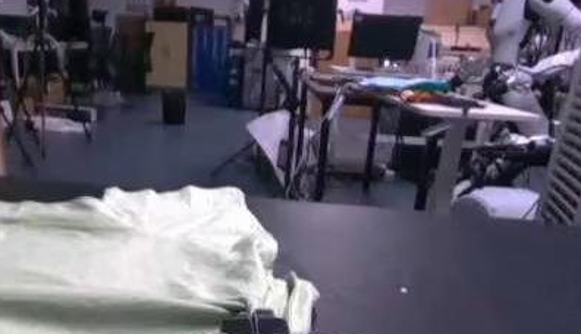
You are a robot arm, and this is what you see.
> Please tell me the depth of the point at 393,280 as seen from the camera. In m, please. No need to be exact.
It's 0.4m away.
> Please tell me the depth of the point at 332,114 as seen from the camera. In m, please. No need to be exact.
It's 2.2m away.
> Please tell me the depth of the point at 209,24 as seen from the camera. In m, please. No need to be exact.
It's 7.9m away.
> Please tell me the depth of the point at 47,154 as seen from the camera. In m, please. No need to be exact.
It's 3.6m away.
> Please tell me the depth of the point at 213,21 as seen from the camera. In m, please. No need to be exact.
It's 7.9m away.
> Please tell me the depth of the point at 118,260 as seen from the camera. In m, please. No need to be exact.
It's 0.4m away.
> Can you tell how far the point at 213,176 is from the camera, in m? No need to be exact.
About 3.5m.
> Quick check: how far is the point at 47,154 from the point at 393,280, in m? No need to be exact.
They're about 3.8m apart.
